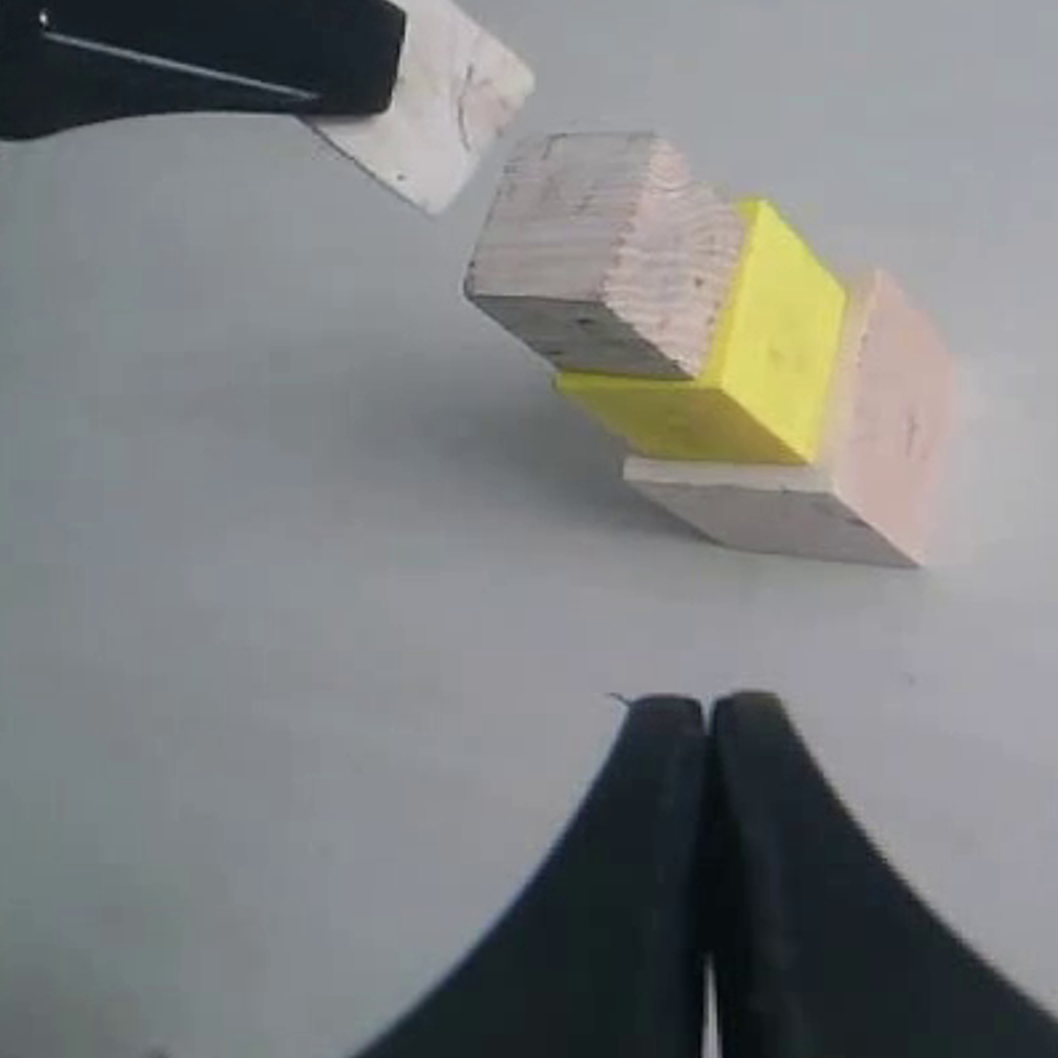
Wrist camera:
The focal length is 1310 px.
Work out the camera-relative left/right, up/down and forward/back move that takes the grainy wood cube at pixel column 603, row 265 to the spot where the yellow cube at pixel column 752, row 406 is. I need it in inches. Count right and down and forward as positive.
(1.5, 1.4, 1.8)

Is the grainy wood cube at pixel column 603, row 265 wider than a width of 1.6 inches? Answer yes or no.
Yes.

